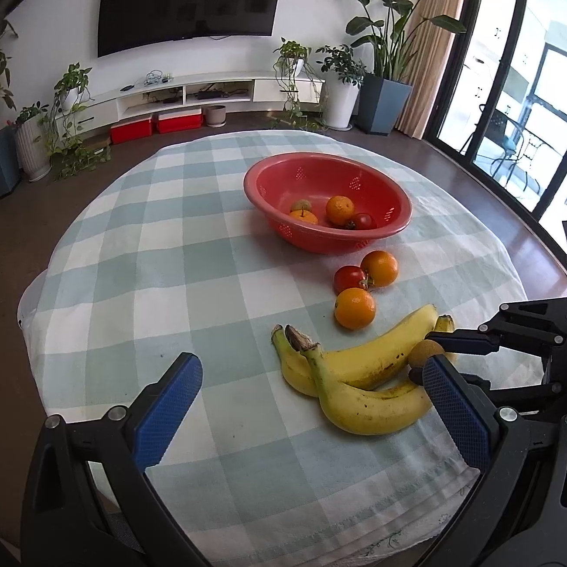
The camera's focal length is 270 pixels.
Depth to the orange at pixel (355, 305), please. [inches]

9.0 in

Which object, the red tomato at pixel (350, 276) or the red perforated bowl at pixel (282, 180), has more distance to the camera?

The red perforated bowl

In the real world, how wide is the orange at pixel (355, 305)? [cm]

3.7 cm

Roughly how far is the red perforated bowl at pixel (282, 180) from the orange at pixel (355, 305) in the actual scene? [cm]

21.2 cm

